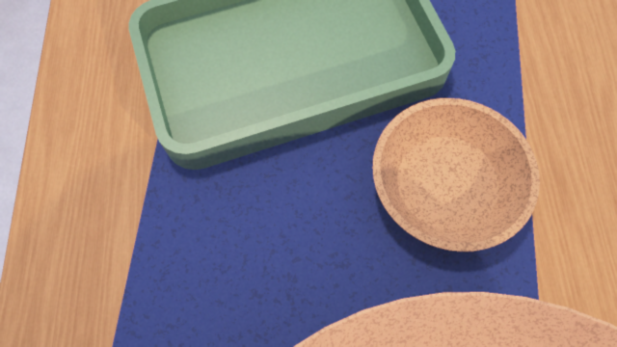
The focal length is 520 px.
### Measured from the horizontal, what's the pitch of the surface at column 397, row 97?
90°

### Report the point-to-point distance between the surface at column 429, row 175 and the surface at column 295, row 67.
4 inches

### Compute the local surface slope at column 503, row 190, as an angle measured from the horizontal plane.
50°

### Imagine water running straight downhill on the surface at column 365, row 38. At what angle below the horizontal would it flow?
0°

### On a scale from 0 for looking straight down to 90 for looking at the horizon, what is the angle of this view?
22°

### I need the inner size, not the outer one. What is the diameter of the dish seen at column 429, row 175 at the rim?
3 inches

